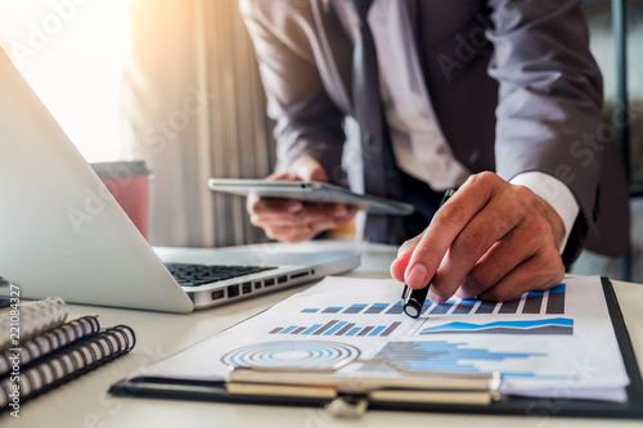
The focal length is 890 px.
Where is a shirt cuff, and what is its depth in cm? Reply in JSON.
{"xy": [552, 197], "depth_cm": 68.5}
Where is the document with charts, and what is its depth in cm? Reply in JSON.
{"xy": [427, 342], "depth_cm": 47.2}
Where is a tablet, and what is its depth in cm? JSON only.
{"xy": [311, 194], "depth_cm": 79.0}
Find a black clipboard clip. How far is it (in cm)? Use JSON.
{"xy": [363, 384], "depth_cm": 42.0}
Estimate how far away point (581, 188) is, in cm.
71.4
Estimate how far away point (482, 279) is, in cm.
56.5
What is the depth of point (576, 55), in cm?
80.4
